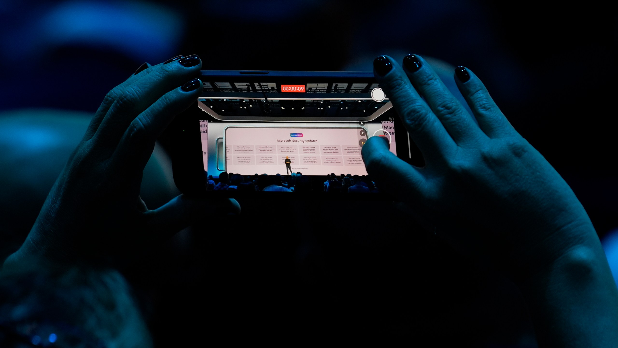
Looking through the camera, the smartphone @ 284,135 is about 19.3 cm away.
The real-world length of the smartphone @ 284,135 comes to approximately 14.8 cm.
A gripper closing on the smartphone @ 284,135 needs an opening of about 7.7 cm.
